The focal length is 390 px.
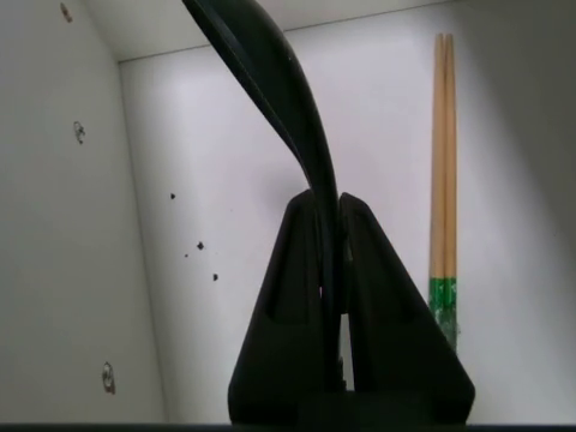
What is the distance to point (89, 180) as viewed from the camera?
16.7cm

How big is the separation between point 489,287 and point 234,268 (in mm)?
131

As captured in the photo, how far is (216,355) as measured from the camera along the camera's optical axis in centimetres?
19.5

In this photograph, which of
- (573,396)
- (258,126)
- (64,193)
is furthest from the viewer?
(258,126)

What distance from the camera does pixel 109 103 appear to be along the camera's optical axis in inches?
8.47

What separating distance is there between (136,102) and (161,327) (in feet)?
0.446

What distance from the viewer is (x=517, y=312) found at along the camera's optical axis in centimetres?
18.7

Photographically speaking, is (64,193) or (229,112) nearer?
(64,193)

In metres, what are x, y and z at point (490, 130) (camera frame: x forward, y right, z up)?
(0.218, 0.115, 0.049)

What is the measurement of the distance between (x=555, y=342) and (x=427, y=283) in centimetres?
6.5

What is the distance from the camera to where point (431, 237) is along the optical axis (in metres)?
0.202

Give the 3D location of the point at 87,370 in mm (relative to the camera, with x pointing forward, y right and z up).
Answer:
(131, -67, -52)

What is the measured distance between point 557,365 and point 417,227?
91mm

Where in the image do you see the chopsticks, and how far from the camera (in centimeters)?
[444,156], 21.4 centimeters

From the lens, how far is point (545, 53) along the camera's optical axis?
230 millimetres

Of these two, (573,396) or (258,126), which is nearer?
(573,396)

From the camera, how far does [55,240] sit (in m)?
0.132

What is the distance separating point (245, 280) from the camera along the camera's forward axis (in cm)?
20.4
